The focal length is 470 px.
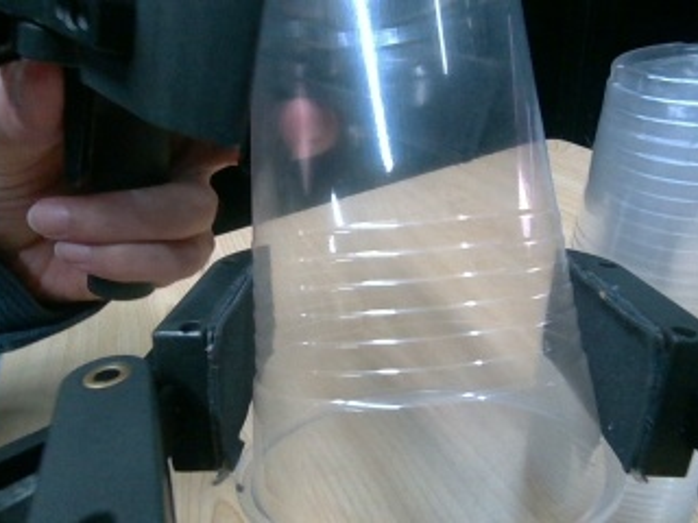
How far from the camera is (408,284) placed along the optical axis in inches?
3.27

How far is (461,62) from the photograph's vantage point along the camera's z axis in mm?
81

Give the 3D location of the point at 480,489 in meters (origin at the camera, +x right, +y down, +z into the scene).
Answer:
(0.022, 0.038, 0.078)

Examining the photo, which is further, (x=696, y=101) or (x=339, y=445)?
(x=696, y=101)

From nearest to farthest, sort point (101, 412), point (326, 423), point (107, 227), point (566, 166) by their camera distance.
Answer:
point (101, 412)
point (326, 423)
point (107, 227)
point (566, 166)

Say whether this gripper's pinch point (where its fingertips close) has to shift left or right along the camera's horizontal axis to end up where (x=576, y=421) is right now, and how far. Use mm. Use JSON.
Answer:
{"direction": "right", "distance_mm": 28}

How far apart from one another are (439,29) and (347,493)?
8.0 cm

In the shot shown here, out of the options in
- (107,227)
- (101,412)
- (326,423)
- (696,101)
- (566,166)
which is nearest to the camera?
(101,412)

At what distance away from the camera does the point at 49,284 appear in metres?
0.201

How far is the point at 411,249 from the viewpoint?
0.274 ft

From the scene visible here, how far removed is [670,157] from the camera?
0.117 meters

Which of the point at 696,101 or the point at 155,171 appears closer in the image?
the point at 696,101

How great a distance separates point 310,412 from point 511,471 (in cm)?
3.5

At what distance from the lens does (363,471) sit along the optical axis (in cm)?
8.0

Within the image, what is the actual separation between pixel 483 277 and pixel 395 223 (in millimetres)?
18

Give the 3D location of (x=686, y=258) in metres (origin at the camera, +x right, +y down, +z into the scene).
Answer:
(0.091, -0.001, 0.125)

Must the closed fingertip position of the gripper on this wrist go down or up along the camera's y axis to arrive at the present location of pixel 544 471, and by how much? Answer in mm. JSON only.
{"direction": "down", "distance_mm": 27}

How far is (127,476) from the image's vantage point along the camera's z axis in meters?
0.052

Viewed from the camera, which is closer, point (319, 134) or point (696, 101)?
point (319, 134)

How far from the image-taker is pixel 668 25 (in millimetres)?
1127

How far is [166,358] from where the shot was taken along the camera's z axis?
7.4 centimetres

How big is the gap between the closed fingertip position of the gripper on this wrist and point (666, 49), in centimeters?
10.8

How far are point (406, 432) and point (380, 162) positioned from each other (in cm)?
4.7

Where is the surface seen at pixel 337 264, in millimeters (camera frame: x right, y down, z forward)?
(-2, 1, 85)

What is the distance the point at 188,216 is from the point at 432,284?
0.114 meters

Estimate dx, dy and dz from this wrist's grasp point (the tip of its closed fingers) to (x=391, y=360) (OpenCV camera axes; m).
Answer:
(-0.005, 0.009, -0.030)

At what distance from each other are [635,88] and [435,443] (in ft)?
0.346
